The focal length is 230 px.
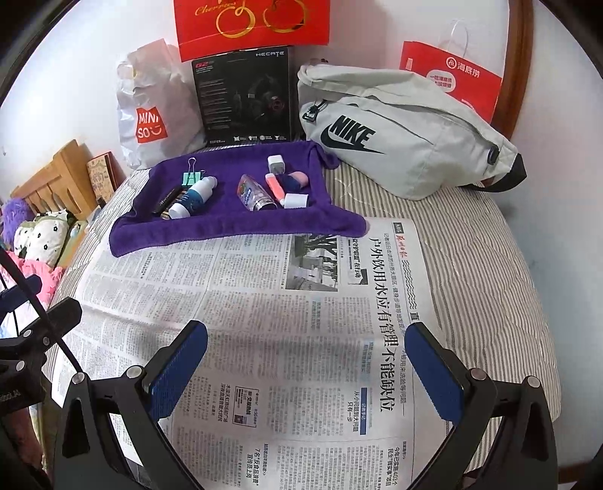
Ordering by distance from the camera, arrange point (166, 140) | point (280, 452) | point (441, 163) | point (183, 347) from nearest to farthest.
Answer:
1. point (183, 347)
2. point (280, 452)
3. point (441, 163)
4. point (166, 140)

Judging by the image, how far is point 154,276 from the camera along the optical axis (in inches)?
10.71

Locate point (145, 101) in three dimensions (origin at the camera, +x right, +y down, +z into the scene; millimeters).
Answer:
(-316, -306, 294)

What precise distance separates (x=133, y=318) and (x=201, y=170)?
316 millimetres

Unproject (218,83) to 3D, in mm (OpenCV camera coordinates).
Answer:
(-185, -364, 361)

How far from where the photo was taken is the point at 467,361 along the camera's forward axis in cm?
19.8

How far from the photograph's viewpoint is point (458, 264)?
0.929 feet

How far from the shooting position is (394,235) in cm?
30.0

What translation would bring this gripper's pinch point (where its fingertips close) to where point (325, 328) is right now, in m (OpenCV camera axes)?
(0.018, 0.037, 0.100)

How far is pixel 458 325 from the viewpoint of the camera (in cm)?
22.6

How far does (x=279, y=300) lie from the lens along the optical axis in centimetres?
25.3

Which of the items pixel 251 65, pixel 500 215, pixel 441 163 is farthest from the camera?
pixel 500 215

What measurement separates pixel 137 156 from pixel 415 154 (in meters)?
0.60

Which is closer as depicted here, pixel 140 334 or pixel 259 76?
pixel 140 334

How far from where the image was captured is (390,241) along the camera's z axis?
295mm

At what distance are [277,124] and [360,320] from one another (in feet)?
1.42

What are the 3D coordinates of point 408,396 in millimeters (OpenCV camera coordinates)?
(101, 138, 183)

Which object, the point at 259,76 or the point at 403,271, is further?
the point at 259,76

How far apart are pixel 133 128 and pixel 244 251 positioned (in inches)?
17.06

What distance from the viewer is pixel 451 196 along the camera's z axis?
1.249ft

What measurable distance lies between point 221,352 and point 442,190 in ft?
1.50

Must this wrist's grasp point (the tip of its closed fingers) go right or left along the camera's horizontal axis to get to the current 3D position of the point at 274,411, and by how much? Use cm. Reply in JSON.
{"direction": "left", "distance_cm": 3.0}

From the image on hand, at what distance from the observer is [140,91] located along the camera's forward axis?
272 millimetres

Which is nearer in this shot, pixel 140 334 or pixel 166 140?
pixel 140 334

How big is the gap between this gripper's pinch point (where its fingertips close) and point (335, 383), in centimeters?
10.9

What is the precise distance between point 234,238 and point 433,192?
350mm

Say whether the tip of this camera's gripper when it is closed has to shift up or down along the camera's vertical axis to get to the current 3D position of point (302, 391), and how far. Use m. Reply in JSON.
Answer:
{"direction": "down", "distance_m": 0.088}
